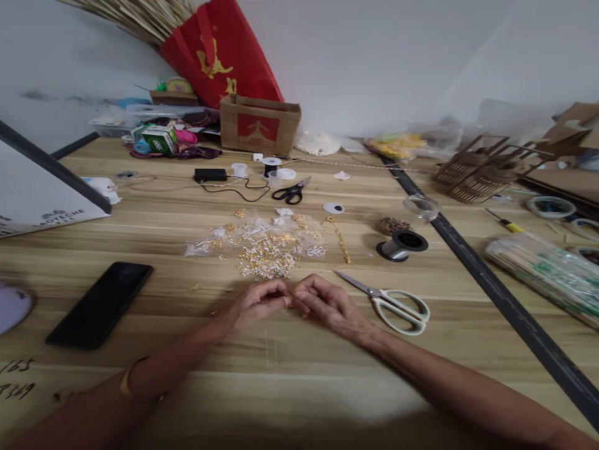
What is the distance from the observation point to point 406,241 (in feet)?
1.369

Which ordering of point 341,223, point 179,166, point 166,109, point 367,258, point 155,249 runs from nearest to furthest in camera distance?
point 155,249 → point 367,258 → point 341,223 → point 179,166 → point 166,109

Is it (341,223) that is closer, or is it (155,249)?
(155,249)

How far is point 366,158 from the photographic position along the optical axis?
826 millimetres

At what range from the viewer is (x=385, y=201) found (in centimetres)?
61.8

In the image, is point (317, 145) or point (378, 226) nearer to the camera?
point (378, 226)

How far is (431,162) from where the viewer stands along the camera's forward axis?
34.48 inches

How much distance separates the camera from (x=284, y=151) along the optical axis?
2.372 feet

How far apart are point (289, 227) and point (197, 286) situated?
250 mm

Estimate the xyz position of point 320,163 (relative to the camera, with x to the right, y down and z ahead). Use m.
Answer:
(0.070, -0.299, 0.737)

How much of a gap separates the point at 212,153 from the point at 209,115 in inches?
8.88

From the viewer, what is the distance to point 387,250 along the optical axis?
45.5cm

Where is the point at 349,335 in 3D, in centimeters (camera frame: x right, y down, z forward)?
(6.0, 18.2, 24.8)

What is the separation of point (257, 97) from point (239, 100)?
0.065 m

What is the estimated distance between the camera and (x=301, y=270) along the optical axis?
386 mm

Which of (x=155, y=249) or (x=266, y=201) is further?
(x=266, y=201)

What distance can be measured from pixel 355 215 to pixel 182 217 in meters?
0.445

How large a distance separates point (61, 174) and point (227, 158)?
445mm

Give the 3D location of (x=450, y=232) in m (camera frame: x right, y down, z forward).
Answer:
(0.374, 0.028, 0.553)

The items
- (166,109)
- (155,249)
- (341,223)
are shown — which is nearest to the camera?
(155,249)

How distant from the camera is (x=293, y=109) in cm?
70.2

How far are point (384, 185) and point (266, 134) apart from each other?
45.8 cm

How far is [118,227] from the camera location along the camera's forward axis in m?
0.385
